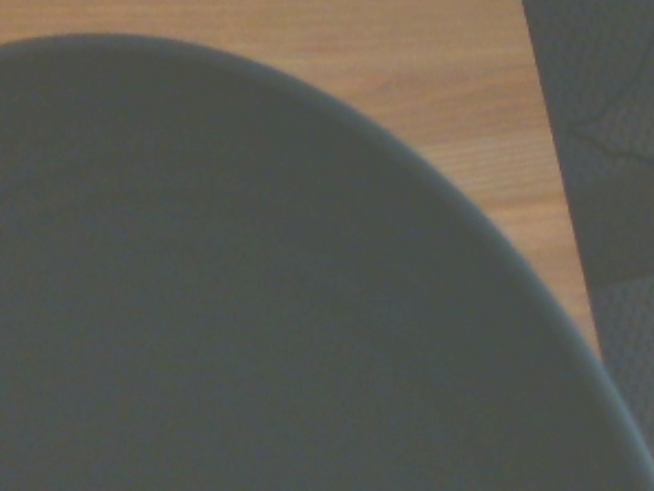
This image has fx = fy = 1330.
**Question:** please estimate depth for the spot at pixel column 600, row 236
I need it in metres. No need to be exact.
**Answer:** Around 0.91 m.

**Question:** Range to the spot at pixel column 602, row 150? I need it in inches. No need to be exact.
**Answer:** Around 58 in.

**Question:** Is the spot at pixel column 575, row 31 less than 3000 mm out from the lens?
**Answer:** Yes.

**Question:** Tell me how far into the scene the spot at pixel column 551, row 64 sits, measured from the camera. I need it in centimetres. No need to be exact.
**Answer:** Around 147 cm.

